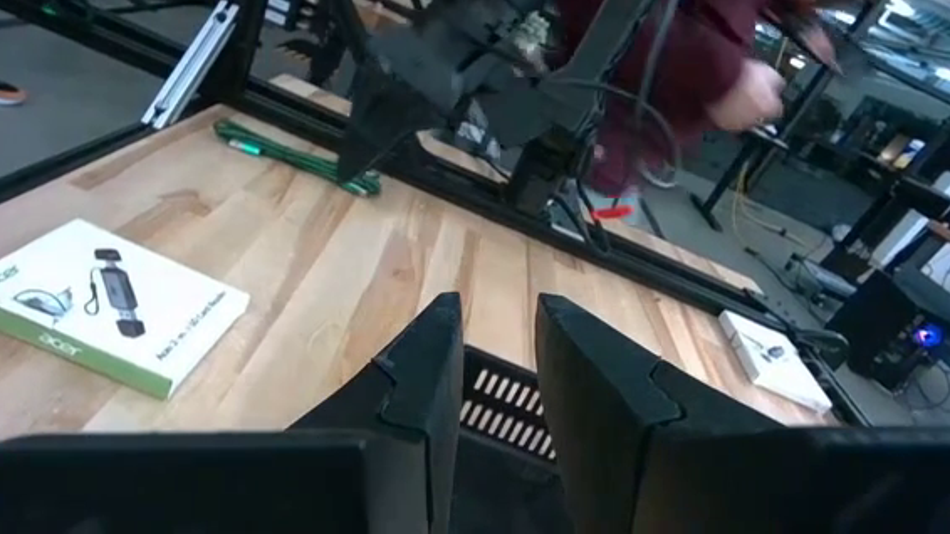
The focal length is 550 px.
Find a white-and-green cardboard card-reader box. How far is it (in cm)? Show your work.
Pixel: (84, 296)
Endpoints: (0, 259), (211, 347)
Apparent size = √((211 - 0)² + (347 - 259)²) = 229 px
True size ≈ 11.8 cm
Distance from the camera = focal length × true size / apparent size = 550 × 11.8 / 229 = 28.3 cm
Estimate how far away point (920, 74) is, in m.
3.819
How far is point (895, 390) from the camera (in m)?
2.879
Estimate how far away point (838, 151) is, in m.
3.999
